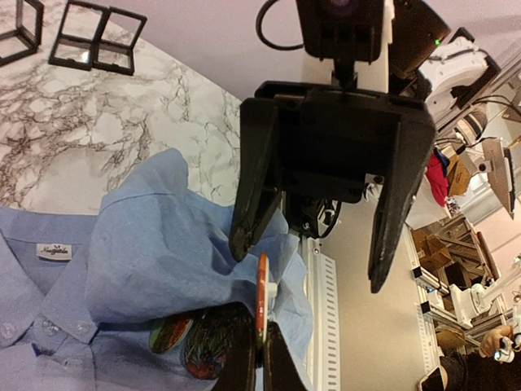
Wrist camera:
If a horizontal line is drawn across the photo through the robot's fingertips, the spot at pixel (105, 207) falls above it.
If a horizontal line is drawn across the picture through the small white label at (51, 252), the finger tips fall below it.
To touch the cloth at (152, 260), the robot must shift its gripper 1.7 inches to the left, 0.7 inches up and 0.9 inches forward.
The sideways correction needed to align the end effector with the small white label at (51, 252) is 7.1 inches to the left.
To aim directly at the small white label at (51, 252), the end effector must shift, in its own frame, down.
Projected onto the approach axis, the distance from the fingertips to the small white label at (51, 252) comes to 3.6 inches.
